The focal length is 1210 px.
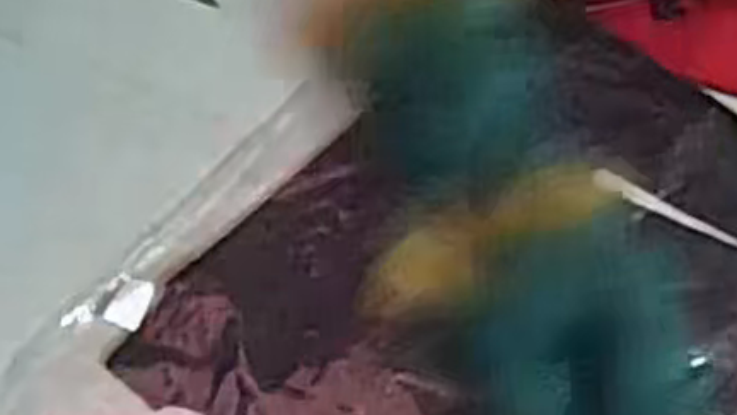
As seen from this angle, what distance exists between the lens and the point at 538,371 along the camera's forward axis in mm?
510

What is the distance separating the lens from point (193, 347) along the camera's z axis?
54.0 centimetres

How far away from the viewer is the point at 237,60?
2.051ft

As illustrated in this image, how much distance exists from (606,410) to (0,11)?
1.130ft

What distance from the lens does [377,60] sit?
0.591 meters

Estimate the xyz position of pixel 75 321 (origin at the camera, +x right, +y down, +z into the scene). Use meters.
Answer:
(-0.132, 0.052, 0.546)

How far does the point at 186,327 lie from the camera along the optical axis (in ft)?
1.782

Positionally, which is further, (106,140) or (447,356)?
(106,140)

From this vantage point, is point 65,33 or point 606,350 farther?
point 65,33

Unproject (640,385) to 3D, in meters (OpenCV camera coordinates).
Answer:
(0.117, 0.076, 0.515)

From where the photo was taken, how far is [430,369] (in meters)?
0.520

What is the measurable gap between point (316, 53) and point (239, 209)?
0.095m

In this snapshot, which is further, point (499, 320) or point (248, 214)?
point (248, 214)

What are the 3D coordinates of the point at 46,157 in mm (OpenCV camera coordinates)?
(-158, -24, 604)

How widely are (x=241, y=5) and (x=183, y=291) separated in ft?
0.525

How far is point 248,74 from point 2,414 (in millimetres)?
208

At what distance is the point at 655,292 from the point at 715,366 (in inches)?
1.64

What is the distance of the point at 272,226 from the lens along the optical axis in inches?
22.04

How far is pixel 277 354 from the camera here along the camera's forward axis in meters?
0.534

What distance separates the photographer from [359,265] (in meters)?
0.534

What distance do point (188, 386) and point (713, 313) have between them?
0.236 m
